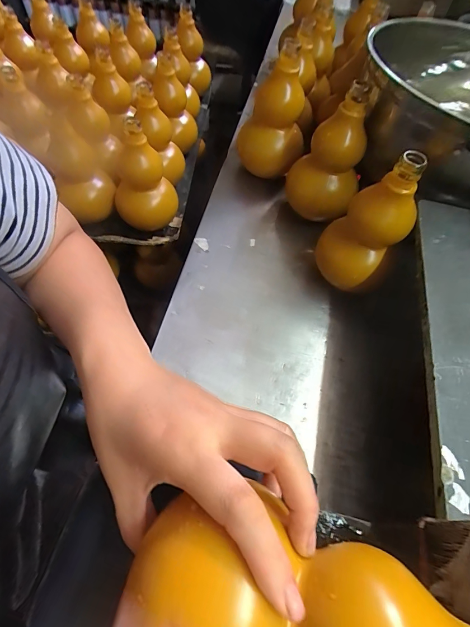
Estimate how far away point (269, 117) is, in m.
0.443
